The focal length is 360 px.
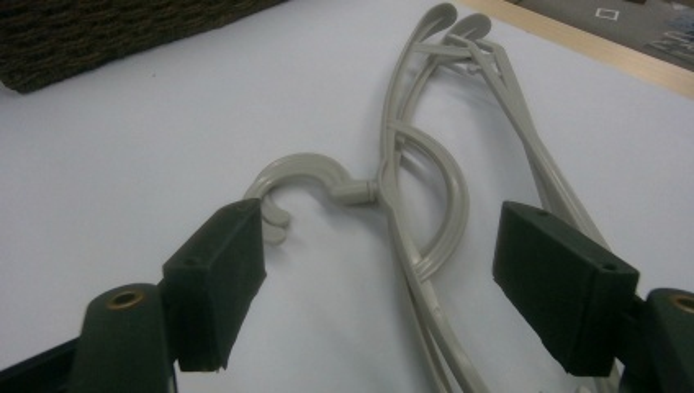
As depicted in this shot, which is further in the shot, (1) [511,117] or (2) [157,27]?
(2) [157,27]

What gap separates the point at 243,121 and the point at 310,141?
2.31 inches

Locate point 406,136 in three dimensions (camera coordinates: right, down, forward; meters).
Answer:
(0.042, -0.042, 0.249)

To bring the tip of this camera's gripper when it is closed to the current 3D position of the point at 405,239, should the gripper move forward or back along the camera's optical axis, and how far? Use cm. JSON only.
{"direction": "forward", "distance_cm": 9.0}

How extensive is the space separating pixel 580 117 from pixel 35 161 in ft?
1.371

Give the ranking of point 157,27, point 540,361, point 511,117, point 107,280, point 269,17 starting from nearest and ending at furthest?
1. point 540,361
2. point 107,280
3. point 511,117
4. point 157,27
5. point 269,17

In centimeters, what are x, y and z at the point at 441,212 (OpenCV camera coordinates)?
(6.1, 1.0, 22.9)

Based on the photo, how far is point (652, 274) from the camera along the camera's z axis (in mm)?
203

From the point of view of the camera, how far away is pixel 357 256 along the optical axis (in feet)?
0.689

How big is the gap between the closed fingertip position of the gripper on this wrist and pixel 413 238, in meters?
0.111

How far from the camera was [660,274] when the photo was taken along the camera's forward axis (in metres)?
0.203

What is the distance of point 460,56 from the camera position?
0.999 ft

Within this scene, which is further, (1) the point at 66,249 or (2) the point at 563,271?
(1) the point at 66,249

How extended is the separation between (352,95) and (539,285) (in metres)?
0.247

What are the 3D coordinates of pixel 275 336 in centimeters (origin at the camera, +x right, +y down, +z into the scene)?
(-3.6, 7.2, 18.1)

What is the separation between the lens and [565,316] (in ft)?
0.248

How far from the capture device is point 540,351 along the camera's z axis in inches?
6.97

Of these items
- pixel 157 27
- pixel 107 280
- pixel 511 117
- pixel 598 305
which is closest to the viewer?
pixel 598 305

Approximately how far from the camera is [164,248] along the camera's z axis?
0.212 m

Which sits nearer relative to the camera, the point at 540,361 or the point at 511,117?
the point at 540,361

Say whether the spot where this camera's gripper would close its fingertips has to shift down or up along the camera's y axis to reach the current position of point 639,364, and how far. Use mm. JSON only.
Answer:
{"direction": "down", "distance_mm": 24}

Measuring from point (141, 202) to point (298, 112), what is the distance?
5.23 inches

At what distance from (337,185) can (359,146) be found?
4.6cm

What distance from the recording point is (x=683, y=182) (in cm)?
24.5

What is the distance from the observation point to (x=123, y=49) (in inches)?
12.90

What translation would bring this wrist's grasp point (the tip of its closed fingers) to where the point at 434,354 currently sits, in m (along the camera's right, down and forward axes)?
(0.034, 0.071, 0.061)

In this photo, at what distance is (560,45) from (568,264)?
41.3 cm
